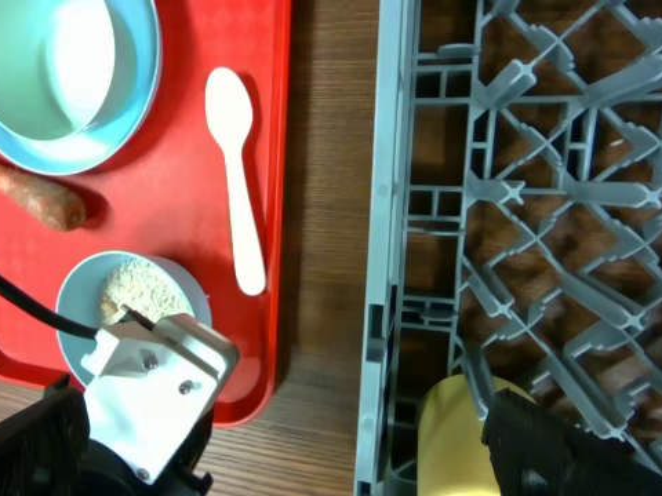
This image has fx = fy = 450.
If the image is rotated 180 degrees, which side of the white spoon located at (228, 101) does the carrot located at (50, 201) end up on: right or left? right
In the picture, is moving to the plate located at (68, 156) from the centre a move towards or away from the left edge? towards
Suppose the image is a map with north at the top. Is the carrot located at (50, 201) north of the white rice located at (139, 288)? yes
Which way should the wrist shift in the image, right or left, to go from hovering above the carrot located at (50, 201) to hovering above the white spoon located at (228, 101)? right
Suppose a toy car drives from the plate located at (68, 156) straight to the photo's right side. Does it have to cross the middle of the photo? yes
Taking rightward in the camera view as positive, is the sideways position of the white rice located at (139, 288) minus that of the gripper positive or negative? negative
